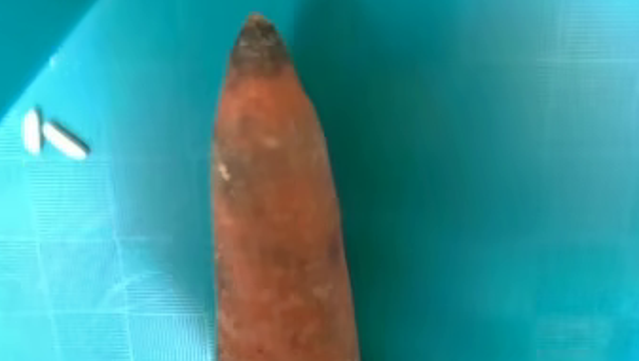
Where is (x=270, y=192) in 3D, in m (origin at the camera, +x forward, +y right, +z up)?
(0.074, -0.006, -0.002)

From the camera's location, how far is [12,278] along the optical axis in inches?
3.75

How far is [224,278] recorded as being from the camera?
78mm

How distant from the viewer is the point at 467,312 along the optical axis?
9.5cm

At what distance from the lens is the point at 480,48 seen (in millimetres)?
84

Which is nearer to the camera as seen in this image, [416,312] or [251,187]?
[251,187]

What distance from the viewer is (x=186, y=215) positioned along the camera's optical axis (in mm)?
92

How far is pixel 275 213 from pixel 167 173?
2.3 cm

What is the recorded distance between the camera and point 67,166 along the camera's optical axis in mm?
90

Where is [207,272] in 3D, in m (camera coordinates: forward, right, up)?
(0.094, -0.017, -0.014)

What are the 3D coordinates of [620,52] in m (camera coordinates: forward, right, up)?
(0.083, 0.040, 0.017)

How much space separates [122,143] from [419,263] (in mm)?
47

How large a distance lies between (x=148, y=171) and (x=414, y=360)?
51mm

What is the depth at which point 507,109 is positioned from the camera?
8.6 cm

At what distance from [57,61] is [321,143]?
39 millimetres

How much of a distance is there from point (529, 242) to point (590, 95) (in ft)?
0.07

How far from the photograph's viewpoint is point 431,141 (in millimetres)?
88

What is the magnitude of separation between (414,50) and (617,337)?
54mm

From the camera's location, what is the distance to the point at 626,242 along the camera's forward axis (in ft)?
0.30
